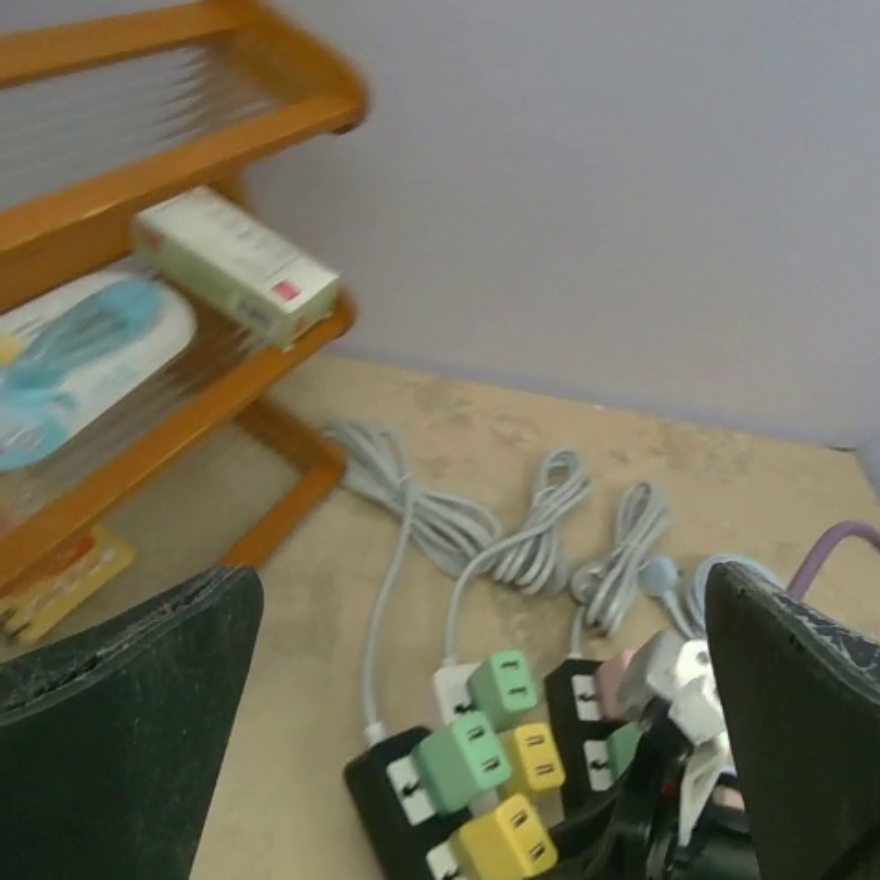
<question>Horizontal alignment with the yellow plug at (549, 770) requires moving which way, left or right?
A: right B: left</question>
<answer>A</answer>
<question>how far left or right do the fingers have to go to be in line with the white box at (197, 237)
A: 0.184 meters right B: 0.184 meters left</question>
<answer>B</answer>
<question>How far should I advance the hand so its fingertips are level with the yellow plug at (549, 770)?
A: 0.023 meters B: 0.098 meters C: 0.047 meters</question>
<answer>B</answer>
